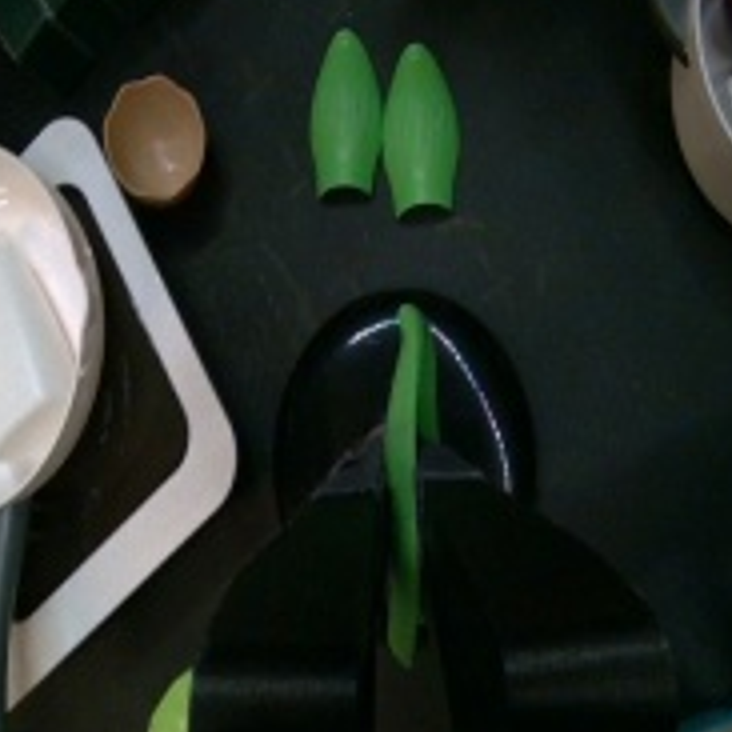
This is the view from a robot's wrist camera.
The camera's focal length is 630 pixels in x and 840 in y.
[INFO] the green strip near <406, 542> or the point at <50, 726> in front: The green strip near <406, 542>.
